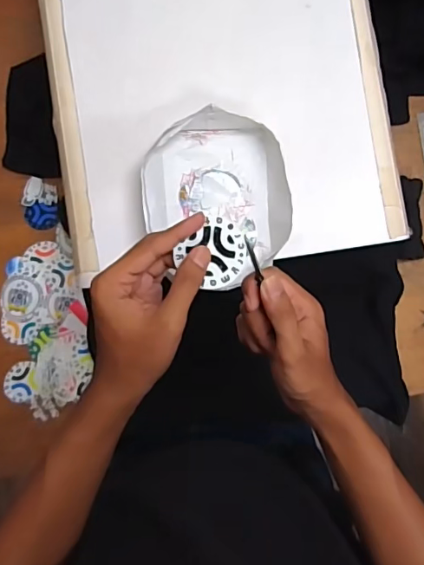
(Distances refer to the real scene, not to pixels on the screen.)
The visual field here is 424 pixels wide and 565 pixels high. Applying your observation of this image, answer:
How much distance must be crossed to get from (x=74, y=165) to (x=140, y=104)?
0.11 m

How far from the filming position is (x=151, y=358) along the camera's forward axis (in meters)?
0.37

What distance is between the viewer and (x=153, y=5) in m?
0.56

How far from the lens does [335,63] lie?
0.57 metres

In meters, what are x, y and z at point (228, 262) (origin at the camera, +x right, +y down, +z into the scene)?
(0.014, -0.017, 0.390)

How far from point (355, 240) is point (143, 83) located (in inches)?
12.40

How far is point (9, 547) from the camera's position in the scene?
37.0 centimetres

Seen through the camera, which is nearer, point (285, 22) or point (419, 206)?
point (285, 22)

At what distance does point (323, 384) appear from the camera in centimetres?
40.7

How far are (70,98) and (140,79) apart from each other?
3.36 inches

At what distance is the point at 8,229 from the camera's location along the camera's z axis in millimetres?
712

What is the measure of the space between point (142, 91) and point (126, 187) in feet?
0.38

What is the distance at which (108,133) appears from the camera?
1.834 feet

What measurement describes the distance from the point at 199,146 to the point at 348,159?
0.590 feet

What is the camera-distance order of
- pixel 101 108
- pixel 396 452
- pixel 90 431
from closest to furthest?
pixel 90 431 < pixel 101 108 < pixel 396 452

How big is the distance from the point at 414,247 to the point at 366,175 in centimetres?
19.5

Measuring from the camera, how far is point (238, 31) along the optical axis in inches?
22.20

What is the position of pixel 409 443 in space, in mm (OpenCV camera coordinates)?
(600, 482, 1486)

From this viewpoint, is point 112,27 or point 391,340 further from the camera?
point 391,340

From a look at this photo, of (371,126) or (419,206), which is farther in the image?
(419,206)

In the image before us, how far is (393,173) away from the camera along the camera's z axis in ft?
1.88

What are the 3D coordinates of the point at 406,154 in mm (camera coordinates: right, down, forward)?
(312, -206, 746)

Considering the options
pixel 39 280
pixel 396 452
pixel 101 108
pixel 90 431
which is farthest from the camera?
pixel 396 452
